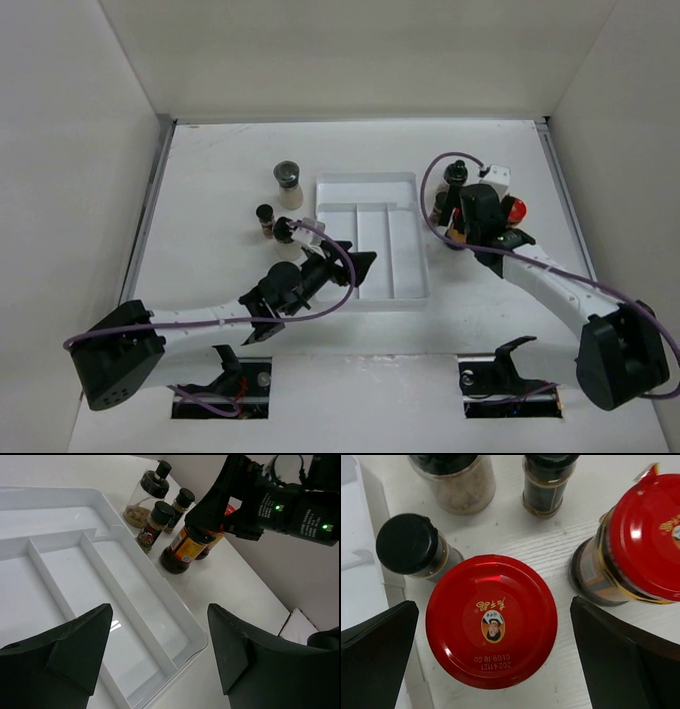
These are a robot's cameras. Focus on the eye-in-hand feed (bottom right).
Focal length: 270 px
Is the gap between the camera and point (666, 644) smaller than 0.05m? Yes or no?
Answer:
No.
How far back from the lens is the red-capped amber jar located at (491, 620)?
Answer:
0.134m.
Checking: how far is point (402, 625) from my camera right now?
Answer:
0.128m.
